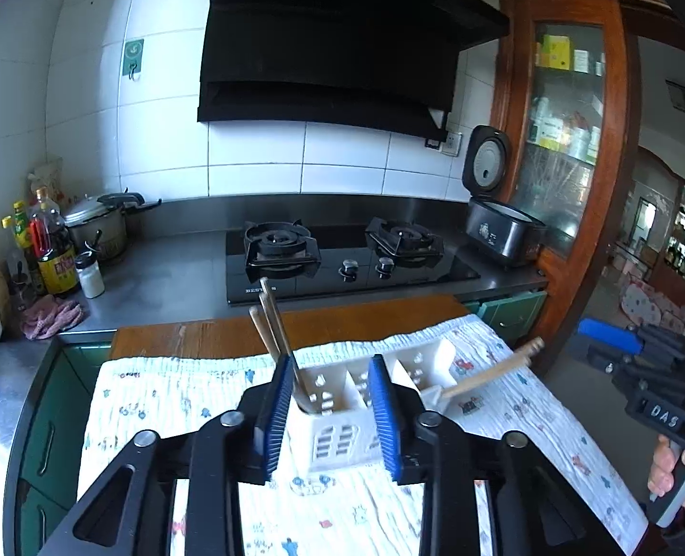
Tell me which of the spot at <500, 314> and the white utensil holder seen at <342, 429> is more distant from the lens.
That's the spot at <500, 314>.
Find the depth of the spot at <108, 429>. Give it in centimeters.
28.1 centimeters.
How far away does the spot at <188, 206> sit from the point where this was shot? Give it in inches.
Estimated at 34.7 inches.
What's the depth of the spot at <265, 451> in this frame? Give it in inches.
I'd estimate 2.8 inches.
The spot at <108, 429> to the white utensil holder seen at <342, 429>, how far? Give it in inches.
Just about 13.6 inches.
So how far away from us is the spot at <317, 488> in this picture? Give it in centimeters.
About 28.5 centimeters from the camera.
